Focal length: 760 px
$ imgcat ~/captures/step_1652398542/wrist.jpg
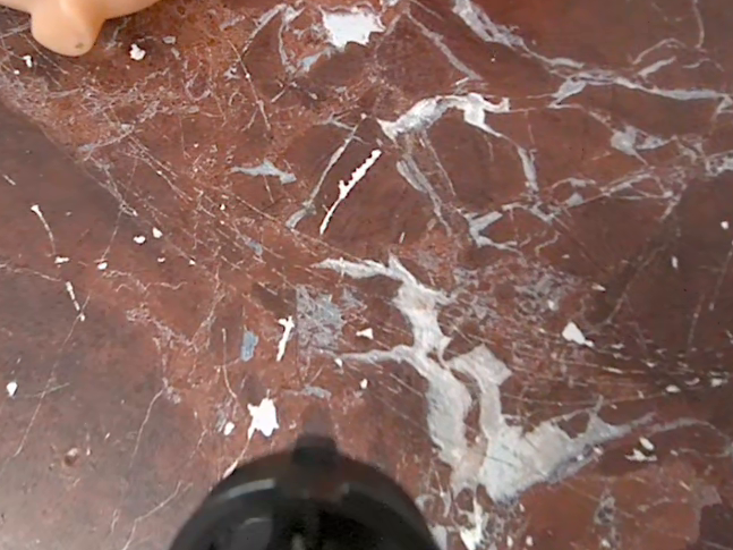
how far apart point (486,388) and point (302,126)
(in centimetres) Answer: 9.7
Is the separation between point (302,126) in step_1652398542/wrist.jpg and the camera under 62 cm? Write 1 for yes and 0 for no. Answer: 1
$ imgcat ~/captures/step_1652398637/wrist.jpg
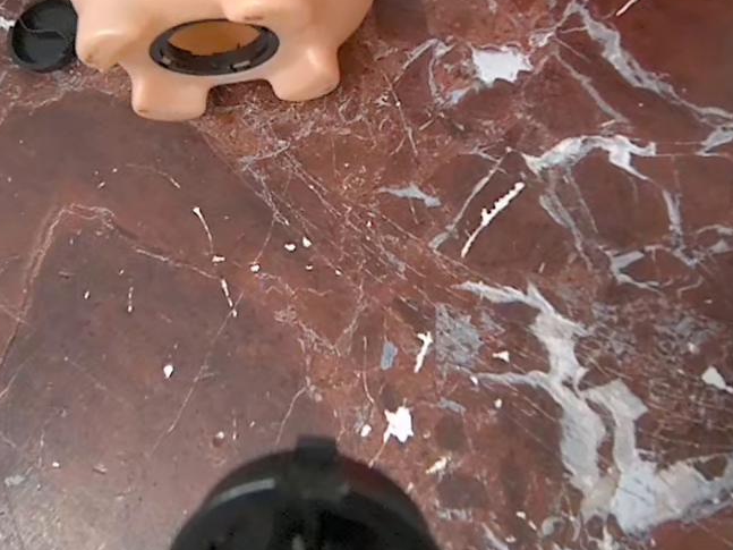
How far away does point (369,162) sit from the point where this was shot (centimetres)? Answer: 28.1
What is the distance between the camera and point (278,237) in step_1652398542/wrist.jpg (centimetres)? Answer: 24.9
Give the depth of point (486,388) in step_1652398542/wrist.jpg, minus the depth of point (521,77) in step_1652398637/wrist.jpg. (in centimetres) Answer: -4.2
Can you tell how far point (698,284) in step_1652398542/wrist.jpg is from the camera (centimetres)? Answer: 23.9
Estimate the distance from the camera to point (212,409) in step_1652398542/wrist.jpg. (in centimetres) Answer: 24.1
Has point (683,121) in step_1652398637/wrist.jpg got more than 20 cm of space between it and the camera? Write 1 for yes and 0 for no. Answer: 1
